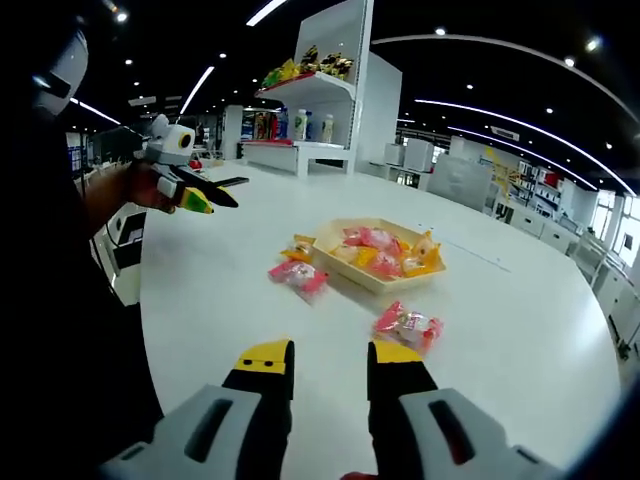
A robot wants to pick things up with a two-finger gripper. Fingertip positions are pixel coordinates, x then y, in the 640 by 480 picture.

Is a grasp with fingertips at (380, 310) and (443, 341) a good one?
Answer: Yes

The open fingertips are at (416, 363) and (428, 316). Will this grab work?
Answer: Yes

